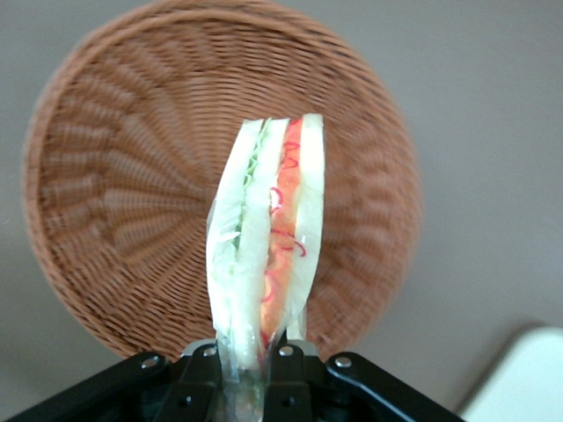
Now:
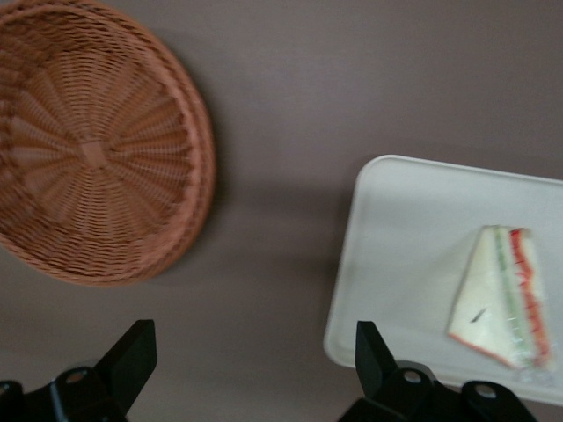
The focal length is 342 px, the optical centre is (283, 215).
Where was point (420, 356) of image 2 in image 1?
out of view
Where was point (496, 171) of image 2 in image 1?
out of view
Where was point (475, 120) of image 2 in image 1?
out of view
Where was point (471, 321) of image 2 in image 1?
out of view
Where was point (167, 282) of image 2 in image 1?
hidden
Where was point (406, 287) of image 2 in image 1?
out of view
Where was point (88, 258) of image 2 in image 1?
[156, 329]
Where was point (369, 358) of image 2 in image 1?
on the gripper
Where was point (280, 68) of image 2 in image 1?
[486, 192]
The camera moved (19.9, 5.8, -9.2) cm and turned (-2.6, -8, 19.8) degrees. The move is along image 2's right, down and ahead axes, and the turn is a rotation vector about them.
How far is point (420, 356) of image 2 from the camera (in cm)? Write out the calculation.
In image 1: out of view, so can't triangulate
Depth by eye ≈ 42.6 cm
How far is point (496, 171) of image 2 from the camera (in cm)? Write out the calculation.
In image 1: out of view, so can't triangulate
Depth by eye ≈ 35.9 cm
